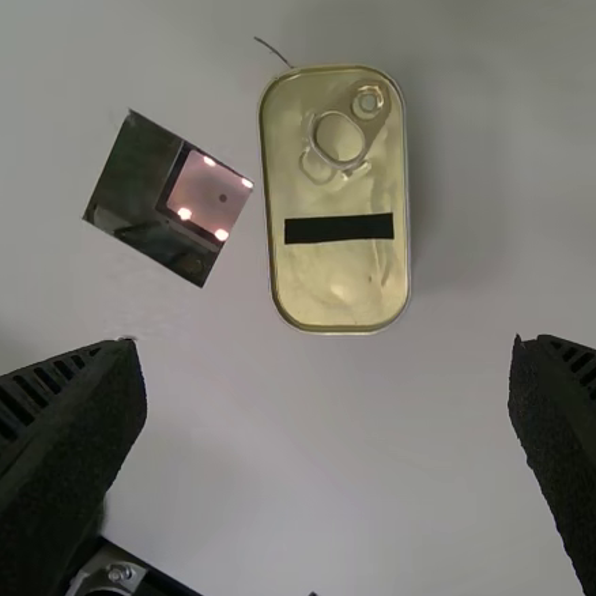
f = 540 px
What's the overall length of the gold tin?
Roughly 99mm

The gold tin — how wide is it in reality?
Roughly 53mm

What's the depth to the gold tin?
Roughly 204mm

